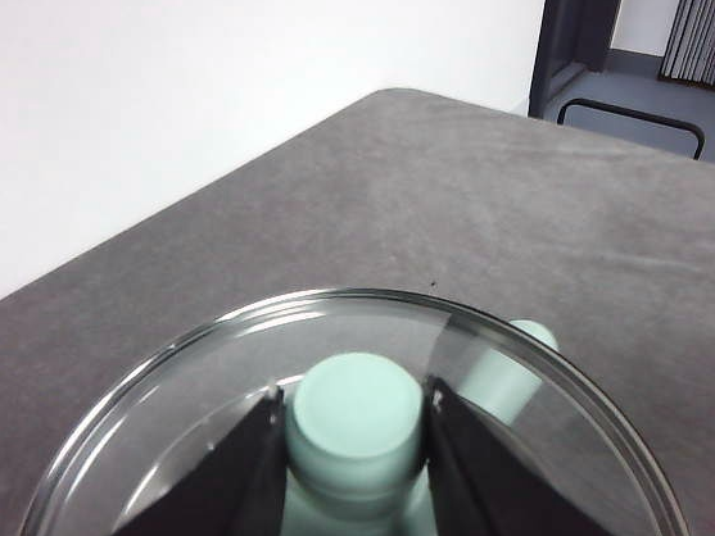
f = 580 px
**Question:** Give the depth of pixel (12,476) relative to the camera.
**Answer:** 14.3 in

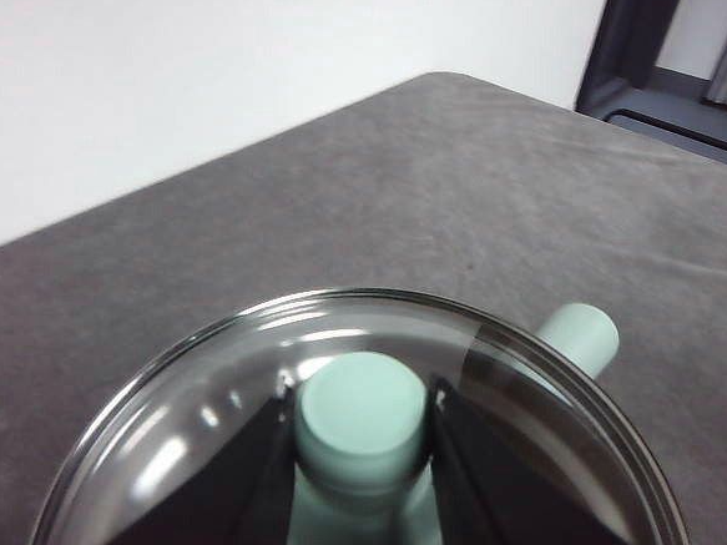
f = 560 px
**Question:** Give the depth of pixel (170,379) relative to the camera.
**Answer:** 7.1 in

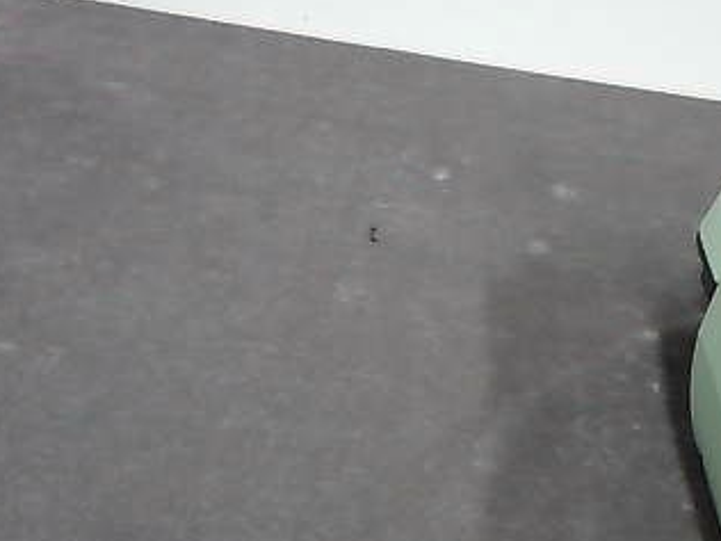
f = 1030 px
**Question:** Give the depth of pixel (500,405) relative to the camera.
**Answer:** 14.1 in

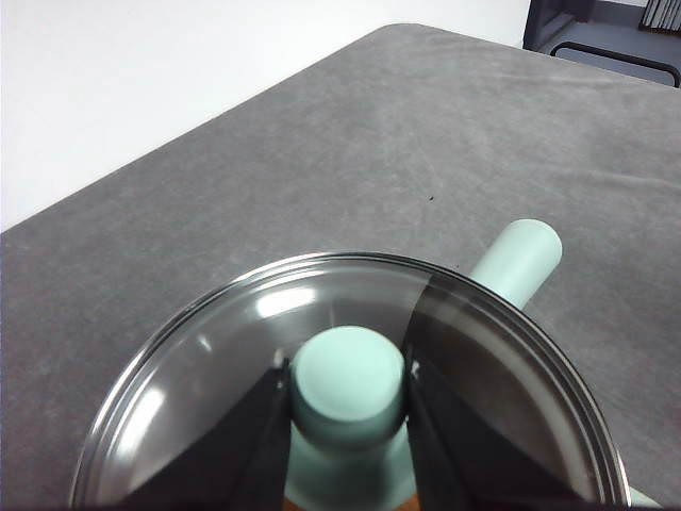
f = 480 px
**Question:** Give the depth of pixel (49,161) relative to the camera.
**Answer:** 17.6 in

